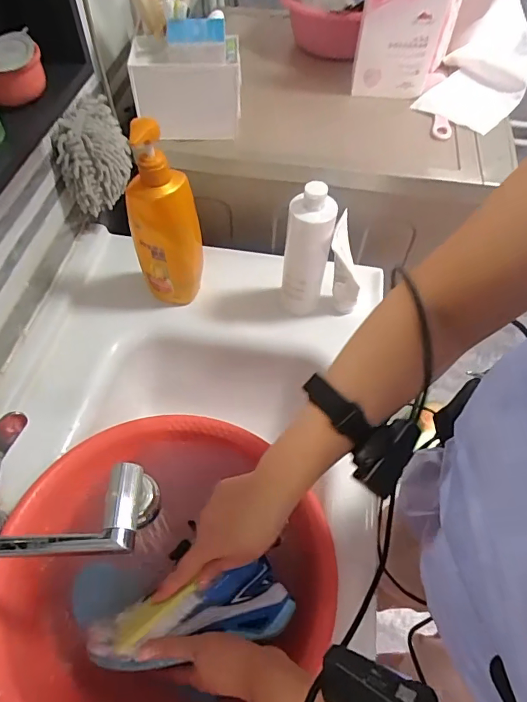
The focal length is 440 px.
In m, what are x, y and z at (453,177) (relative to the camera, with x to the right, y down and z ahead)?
(0.282, -0.258, 0.690)

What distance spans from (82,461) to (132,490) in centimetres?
21.7

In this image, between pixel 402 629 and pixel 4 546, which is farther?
pixel 402 629

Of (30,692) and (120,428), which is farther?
(120,428)

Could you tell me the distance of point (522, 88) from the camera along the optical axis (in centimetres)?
78.7

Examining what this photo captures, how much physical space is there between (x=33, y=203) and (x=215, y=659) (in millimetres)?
595

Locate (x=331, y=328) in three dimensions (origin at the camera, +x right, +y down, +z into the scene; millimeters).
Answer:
(100, -33, 672)

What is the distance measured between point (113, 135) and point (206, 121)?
0.145 m

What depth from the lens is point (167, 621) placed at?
402mm

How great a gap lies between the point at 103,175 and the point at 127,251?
15.4 centimetres

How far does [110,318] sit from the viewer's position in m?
0.660

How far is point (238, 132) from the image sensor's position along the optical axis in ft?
2.399

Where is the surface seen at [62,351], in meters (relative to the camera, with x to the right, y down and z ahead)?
(-0.286, 0.000, 0.607)

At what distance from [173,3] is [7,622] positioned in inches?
30.48

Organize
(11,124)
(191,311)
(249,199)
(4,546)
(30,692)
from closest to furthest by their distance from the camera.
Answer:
1. (4,546)
2. (30,692)
3. (11,124)
4. (191,311)
5. (249,199)

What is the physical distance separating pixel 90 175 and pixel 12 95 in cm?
19.3

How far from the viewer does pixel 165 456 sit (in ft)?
1.867

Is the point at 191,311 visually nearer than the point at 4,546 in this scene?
No

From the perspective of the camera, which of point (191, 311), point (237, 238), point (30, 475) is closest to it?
point (30, 475)

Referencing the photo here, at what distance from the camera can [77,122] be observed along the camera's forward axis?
60.2cm

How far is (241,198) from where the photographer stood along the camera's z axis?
76.6 centimetres

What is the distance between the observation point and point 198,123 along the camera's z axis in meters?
0.696

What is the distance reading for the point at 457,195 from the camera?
70.2 cm
